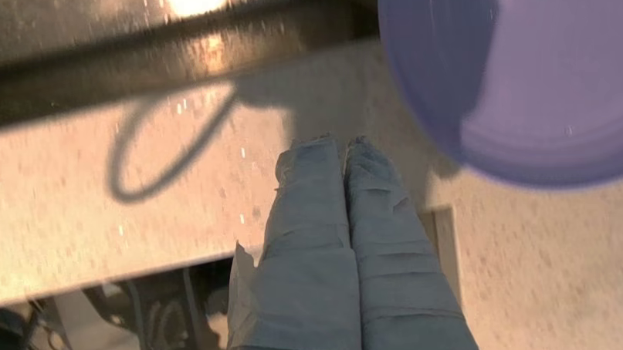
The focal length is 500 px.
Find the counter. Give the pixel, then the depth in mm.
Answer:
[566,287], 326 mm

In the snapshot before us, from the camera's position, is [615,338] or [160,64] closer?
[615,338]

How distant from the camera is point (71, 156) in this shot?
0.268 meters

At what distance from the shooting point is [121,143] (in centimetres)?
26.7

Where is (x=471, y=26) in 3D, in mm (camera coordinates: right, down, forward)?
(80, -75, 255)

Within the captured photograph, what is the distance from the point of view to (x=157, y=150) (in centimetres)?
27.0

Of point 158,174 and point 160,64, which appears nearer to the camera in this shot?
point 158,174

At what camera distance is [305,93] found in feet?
0.871

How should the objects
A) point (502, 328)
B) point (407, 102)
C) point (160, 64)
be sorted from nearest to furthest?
point (407, 102), point (502, 328), point (160, 64)

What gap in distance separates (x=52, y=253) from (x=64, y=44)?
24.6cm

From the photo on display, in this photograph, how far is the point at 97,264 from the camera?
0.292 m

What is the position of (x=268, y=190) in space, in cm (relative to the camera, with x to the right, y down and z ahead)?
(-2.5, 0.9, 28.2)

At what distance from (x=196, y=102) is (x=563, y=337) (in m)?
0.285

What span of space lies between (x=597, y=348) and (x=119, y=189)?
0.330 metres

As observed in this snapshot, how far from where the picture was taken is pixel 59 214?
10.99 inches

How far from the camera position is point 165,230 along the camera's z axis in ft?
0.942

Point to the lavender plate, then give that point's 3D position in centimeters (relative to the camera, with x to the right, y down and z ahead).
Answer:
(573, 34), at (13.3, -7.2, 25.9)

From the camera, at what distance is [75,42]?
45.2 cm

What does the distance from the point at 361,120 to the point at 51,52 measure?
335 millimetres
